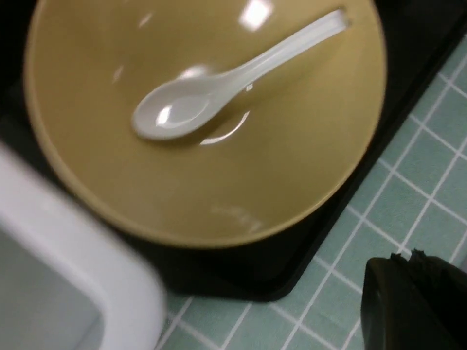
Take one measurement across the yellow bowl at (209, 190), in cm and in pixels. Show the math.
Actual size ≈ 21.0 cm
Edge pixels: (31, 124), (376, 124)
Size in pixels = 376 - 31 = 345 px
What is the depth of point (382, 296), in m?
0.10
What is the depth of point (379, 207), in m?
0.36
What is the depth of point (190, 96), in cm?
32.8
